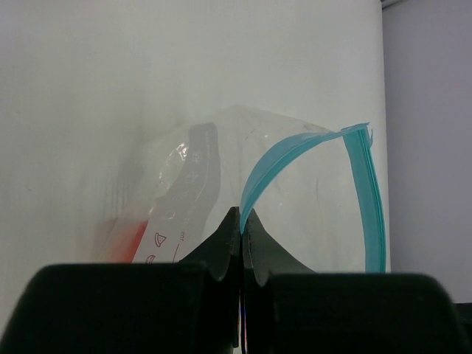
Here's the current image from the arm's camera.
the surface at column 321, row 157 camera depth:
46.3 centimetres.
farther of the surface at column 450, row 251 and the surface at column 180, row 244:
The surface at column 450, row 251.
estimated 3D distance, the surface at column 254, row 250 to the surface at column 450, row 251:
71.1 centimetres.
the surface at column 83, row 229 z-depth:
21.1 centimetres.
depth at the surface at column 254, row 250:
8.8 centimetres.
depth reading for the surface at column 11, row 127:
18.4 centimetres.
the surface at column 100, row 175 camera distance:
22.2 centimetres.
